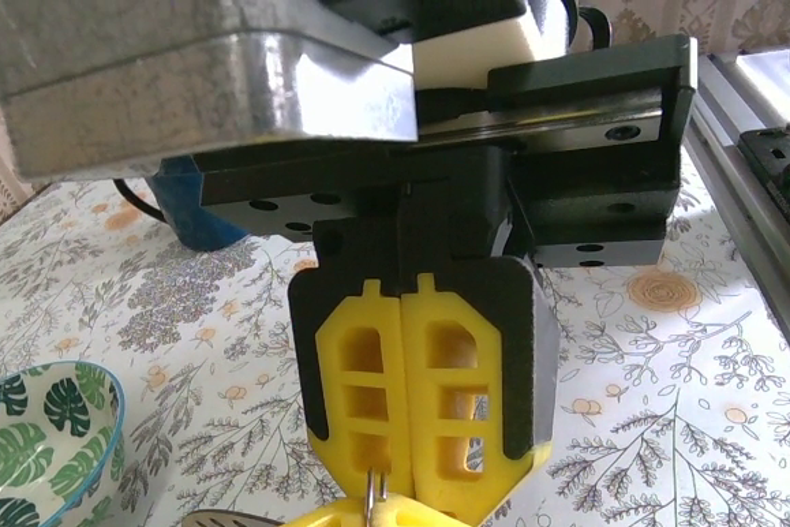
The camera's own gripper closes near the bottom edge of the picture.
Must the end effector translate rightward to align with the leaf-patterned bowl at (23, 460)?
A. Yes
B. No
B
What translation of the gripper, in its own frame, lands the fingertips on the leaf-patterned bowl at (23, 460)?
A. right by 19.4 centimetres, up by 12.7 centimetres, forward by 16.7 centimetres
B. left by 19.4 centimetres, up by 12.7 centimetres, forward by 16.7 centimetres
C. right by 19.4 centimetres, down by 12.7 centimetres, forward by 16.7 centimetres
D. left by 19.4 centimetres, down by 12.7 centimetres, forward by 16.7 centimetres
D
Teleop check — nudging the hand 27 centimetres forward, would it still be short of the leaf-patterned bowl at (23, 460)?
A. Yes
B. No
B
